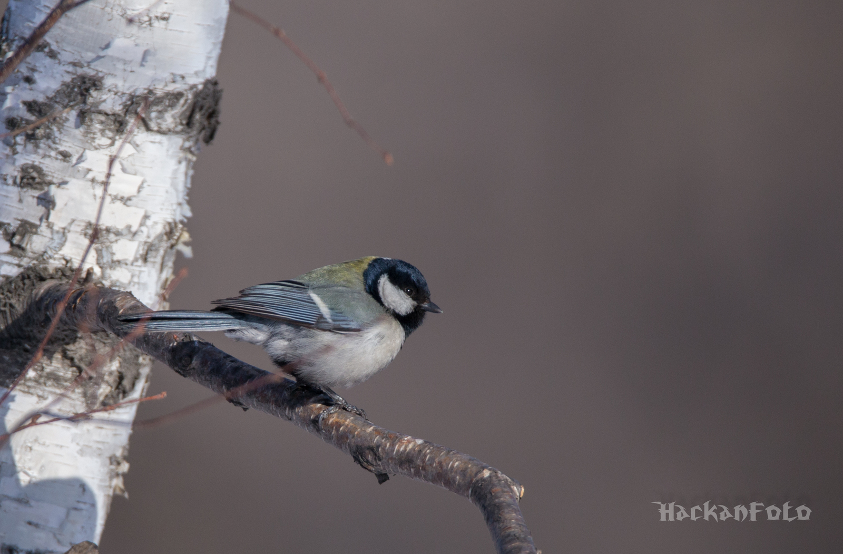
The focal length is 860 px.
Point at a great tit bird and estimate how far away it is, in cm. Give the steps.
Position in the image: (318, 320)
Endpoints: (126, 330), (439, 312)
Size in the image = √((439 - 126)² + (330 - 312)²) = 314 px
Actual size ≈ 13.2 cm
Depth = focal length · actual size / size in the image = 860 · 13.2 / 314 = 36.2 cm
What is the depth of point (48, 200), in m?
0.336
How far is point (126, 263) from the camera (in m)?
0.356
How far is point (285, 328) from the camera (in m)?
0.360
